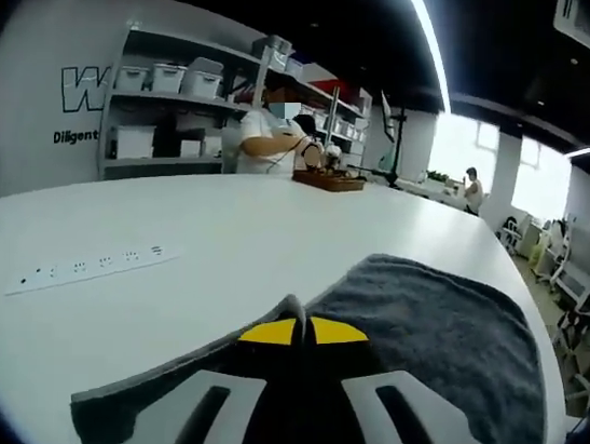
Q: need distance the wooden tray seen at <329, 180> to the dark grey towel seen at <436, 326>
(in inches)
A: ~33.0 in
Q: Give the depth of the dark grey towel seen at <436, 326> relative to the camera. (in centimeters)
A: ~21.5 cm
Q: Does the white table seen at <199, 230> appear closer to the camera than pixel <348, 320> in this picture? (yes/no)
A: no
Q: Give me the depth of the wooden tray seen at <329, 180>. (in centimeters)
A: ~99.3 cm
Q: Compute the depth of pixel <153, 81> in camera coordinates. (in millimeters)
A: ~1320 mm
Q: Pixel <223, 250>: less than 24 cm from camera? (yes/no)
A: no
